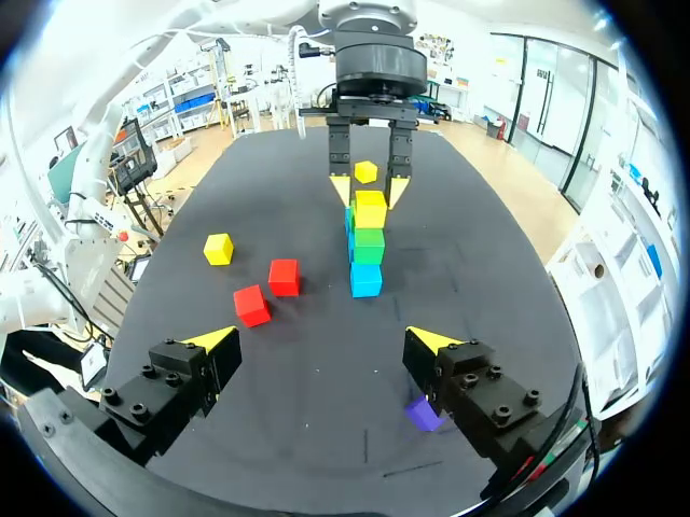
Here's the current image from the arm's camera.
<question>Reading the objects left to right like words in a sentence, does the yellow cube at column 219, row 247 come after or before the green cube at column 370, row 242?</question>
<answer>before</answer>
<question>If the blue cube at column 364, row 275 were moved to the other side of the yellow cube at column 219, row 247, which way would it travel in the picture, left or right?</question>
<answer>left</answer>
